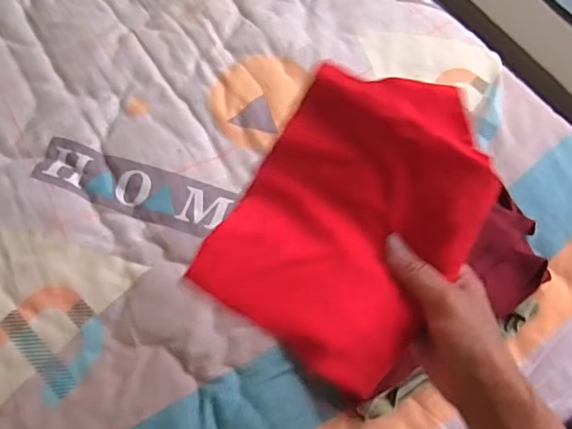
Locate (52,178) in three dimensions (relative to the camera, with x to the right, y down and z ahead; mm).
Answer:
(-293, -46, 667)

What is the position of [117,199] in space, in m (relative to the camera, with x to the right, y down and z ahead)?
(-0.210, -0.018, 0.660)

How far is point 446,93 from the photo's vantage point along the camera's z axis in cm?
38.1

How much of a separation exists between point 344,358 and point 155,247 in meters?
0.34

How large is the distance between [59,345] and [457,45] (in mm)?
646

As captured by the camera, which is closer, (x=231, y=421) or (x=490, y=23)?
(x=231, y=421)

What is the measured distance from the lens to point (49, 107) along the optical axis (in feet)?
2.36

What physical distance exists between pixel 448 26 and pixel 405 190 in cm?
51.8

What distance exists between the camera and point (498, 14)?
154.8cm

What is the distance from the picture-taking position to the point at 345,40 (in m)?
0.77

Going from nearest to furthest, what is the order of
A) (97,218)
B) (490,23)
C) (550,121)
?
(97,218)
(550,121)
(490,23)

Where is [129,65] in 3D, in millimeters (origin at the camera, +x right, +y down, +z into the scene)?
(-224, -212, 758)

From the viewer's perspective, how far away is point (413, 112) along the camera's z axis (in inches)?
14.13

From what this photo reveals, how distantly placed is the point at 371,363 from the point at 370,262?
7.0 cm

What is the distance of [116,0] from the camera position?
2.703ft

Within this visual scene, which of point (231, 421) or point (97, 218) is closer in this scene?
point (231, 421)

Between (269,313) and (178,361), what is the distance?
0.25 metres

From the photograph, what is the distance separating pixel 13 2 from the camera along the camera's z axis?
0.82 meters

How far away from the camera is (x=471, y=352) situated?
338 millimetres

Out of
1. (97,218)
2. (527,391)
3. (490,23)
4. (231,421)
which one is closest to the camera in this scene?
(527,391)

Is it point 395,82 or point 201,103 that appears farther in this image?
point 201,103

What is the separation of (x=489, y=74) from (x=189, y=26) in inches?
17.26

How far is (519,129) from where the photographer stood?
2.264ft
